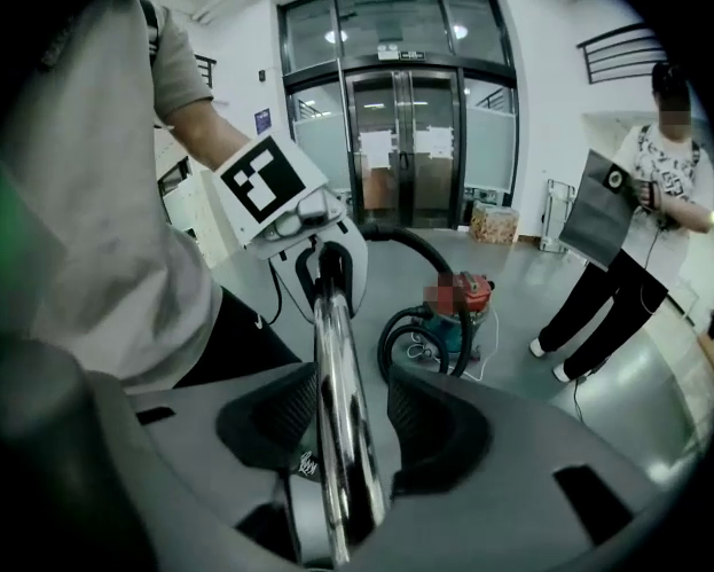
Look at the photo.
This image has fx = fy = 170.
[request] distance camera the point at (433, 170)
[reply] about 2.25 metres
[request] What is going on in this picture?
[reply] A dark gripper holds a shiny metal tube in a bright lobby with glass doors, with a vacuum cleaner on the floor, one person close by on the left and another standing on the right.
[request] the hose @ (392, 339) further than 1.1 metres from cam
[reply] nope
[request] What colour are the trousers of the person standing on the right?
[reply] Black
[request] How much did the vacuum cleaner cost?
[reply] The photo doesn't show what it cost.
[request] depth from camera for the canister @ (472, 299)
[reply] about 0.70 metres
